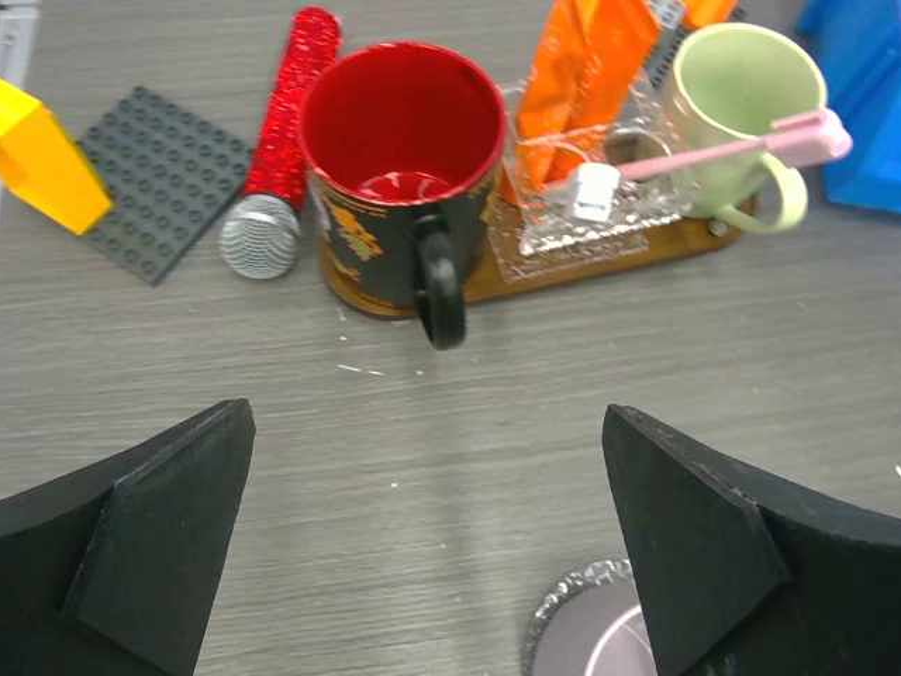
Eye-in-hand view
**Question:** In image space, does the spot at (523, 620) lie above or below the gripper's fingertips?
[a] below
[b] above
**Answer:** [a] below

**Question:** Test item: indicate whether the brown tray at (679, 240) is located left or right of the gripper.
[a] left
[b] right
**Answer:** [b] right

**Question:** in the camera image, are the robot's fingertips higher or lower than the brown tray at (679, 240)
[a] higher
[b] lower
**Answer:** [b] lower

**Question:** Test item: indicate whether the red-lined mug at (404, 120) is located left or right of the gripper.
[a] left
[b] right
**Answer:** [a] left

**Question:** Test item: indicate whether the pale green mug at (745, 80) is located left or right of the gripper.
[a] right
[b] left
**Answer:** [a] right

